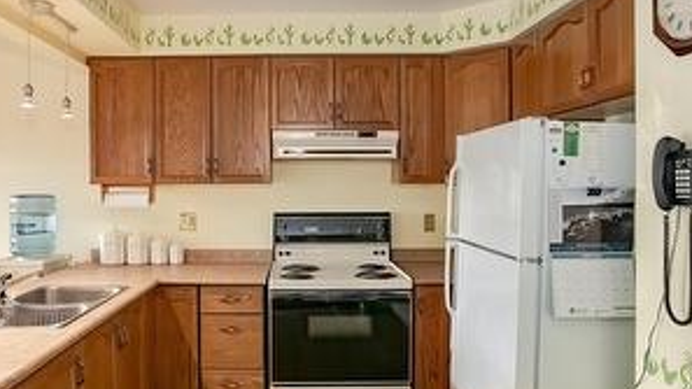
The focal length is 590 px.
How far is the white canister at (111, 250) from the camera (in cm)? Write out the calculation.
Endpoints: (111, 230), (111, 265)
True span ≈ 22.3 cm
Span in pixels = 265 − 230 = 35 px
Distance from the camera = focal length × true span / span in pixels = 590 × 22.3 / 35 = 375.9 cm
